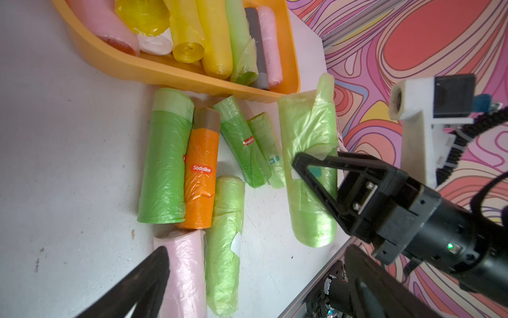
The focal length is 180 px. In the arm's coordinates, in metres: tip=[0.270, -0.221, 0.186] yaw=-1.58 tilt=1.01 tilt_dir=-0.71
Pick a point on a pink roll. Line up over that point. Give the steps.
Pink roll: at (184, 301)
Where the gripper would land: (152, 226)
Error right in the image: about 0.027 m
Error up in the image: about -0.069 m
Image right, in the arm's axes = (cos(yaw), sin(yaw)) = (cos(-1.58), sin(-1.58)) = (-0.009, -1.000)
Image up, in the arm's axes = (-sin(yaw), cos(yaw)) = (1.000, -0.009)
Move = error right * image right + error up * image up = 0.027 * (-0.009, -1.000) + (-0.069) * (1.000, -0.009) = (-0.069, -0.026) m
Target = tip + move = (0.270, -0.221) + (-0.069, -0.026) = (0.201, -0.247) m
Length of the move = sqrt((-0.069)^2 + (-0.026)^2) = 0.074 m
Lined up already (within 0.02 m)? 0.074 >= 0.02, so no
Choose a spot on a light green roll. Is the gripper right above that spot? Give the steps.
Light green roll: at (260, 123)
Where the gripper would land: (152, 226)
Error right in the image: about 0.139 m
Error up in the image: about 0.151 m
Image right, in the arm's axes = (cos(yaw), sin(yaw)) = (cos(-1.58), sin(-1.58)) = (-0.009, -1.000)
Image up, in the arm's axes = (-sin(yaw), cos(yaw)) = (1.000, -0.009)
Move = error right * image right + error up * image up = 0.139 * (-0.009, -1.000) + 0.151 * (1.000, -0.009) = (0.150, -0.140) m
Target = tip + move = (0.270, -0.221) + (0.150, -0.140) = (0.420, -0.361) m
Length of the move = sqrt(0.150^2 + (-0.140)^2) = 0.205 m
Lined up (within 0.02 m)? 0.205 >= 0.02, so no
